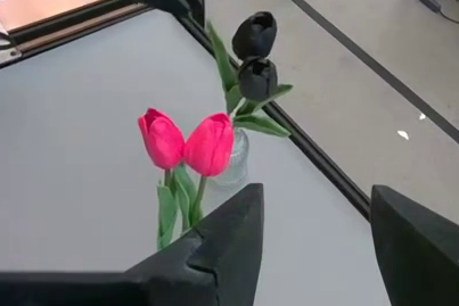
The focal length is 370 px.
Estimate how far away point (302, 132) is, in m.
0.633
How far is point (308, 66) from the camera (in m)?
1.939
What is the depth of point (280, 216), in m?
0.553
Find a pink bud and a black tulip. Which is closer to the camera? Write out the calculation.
Pink bud: at (208, 147), depth ≈ 26.0 cm
Black tulip: at (254, 36), depth ≈ 29.5 cm
Compare the depths: 26.0 < 29.5
Answer: pink bud
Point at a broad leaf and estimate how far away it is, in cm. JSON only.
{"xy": [254, 122], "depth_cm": 37.6}
